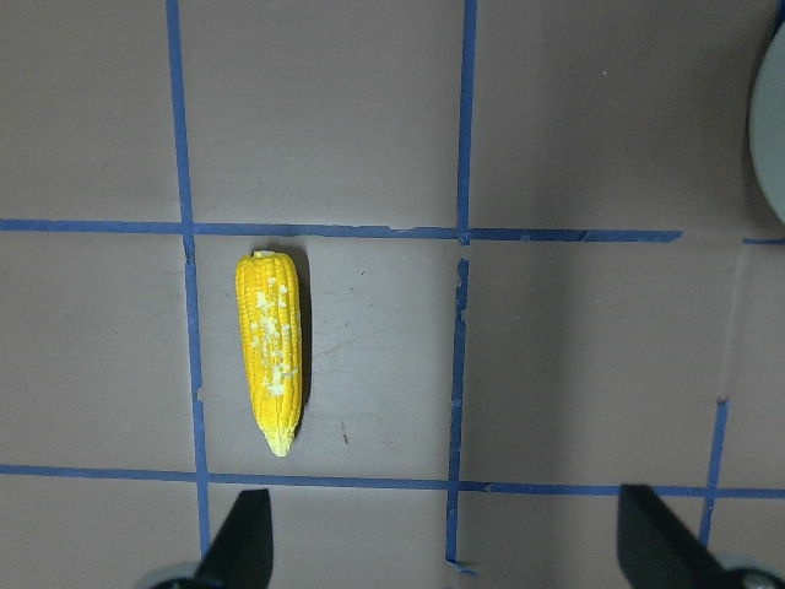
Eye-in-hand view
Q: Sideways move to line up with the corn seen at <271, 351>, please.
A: left 11.6 centimeters
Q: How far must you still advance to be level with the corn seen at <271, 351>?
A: 30.3 centimeters
